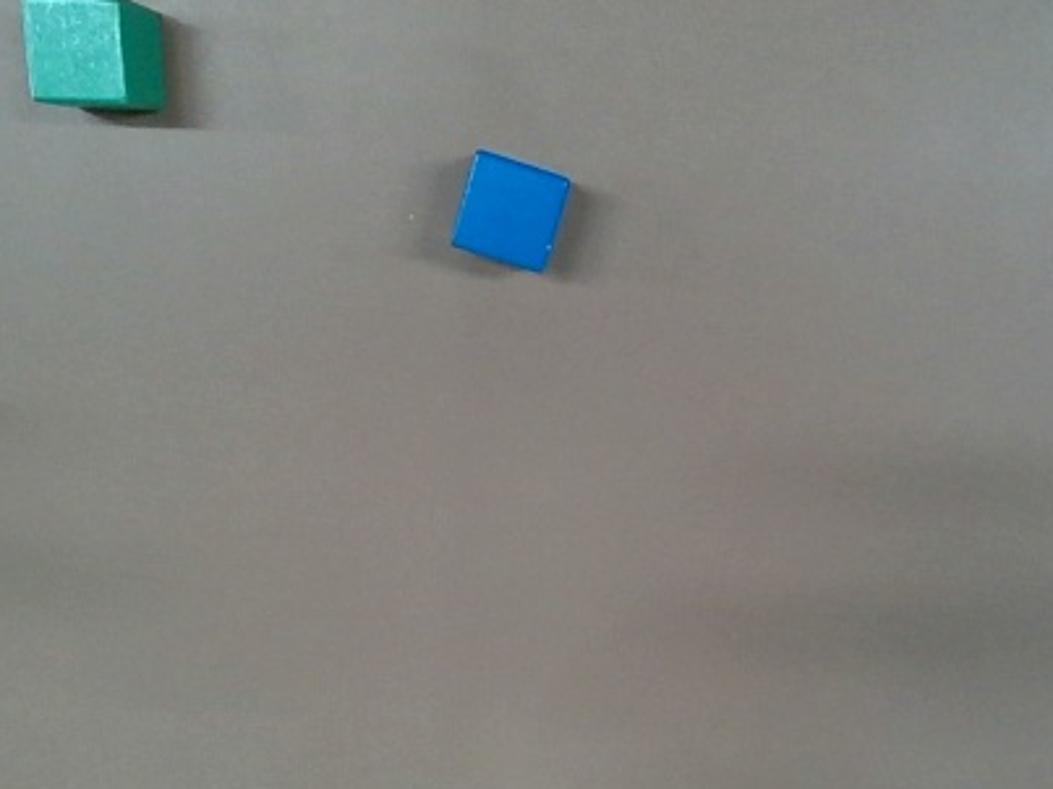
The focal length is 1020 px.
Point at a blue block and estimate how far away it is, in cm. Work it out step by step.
Pixel: (513, 199)
Edges: (495, 260), (524, 162)
Size in the image = sqrt((524 - 495)^2 + (260 - 162)^2) = 102 px
Real size ≈ 5.0 cm
Distance = focal length * real size / size in the image = 1020 * 5.0 / 102 = 50.0 cm
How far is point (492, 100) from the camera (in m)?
0.539
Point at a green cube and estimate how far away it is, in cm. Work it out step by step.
Pixel: (95, 43)
Edges: (28, 49), (163, 55)
Size in the image = sqrt((163 - 28)^2 + (55 - 49)^2) = 135 px
Real size ≈ 6.5 cm
Distance = focal length * real size / size in the image = 1020 * 6.5 / 135 = 49.1 cm
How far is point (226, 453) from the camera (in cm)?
60.1
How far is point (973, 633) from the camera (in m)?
0.625
